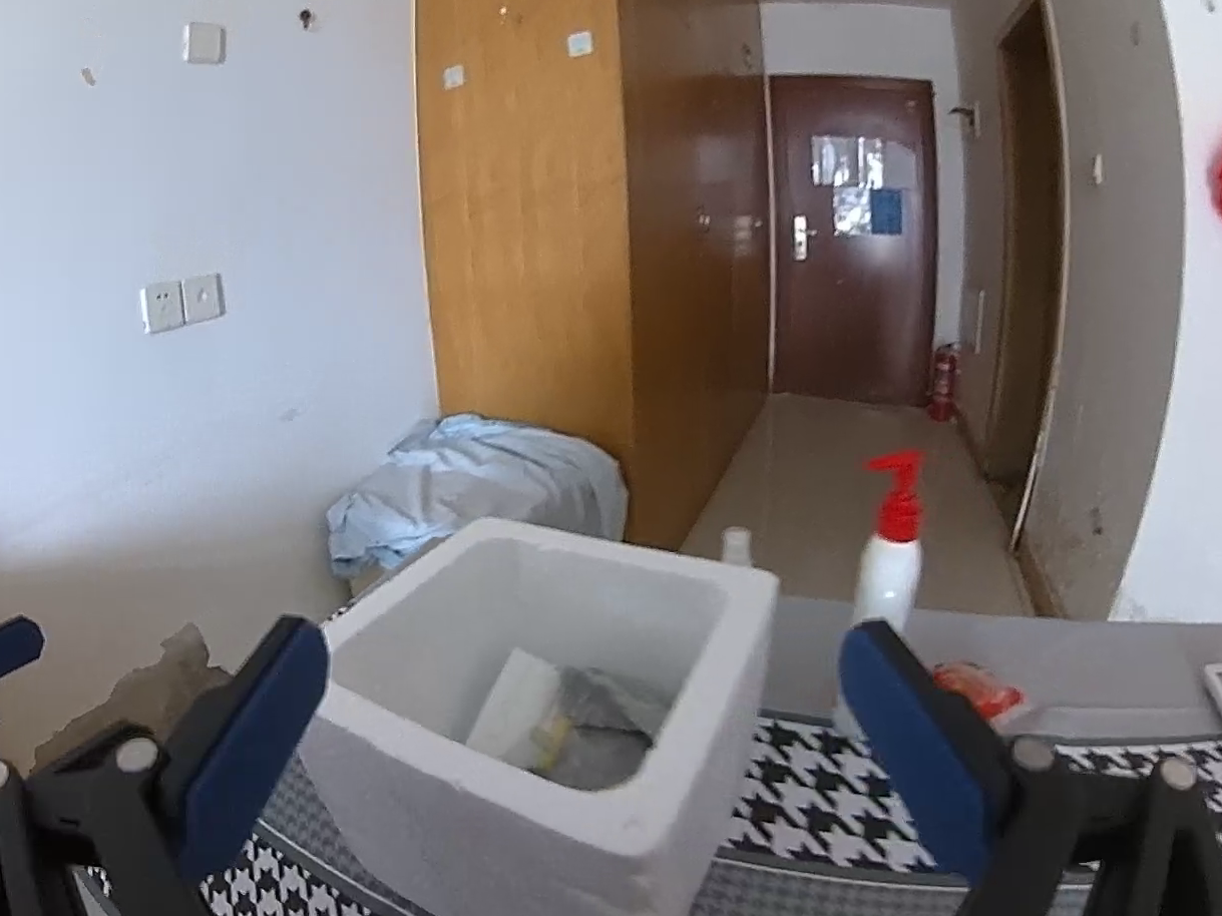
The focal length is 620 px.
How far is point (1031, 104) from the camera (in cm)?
175.5
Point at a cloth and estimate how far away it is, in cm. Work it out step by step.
Location: (456, 472)
Edge pixels: (332, 506), (618, 466)
Size in the image = sqrt((618 - 332)^2 + (506 - 466)^2) = 289 px
True size ≈ 69.1 cm
Distance from the camera = focal length * true size / size in the image = 620 * 69.1 / 289 = 148.2 cm
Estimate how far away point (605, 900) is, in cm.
16.6
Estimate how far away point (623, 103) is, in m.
1.251
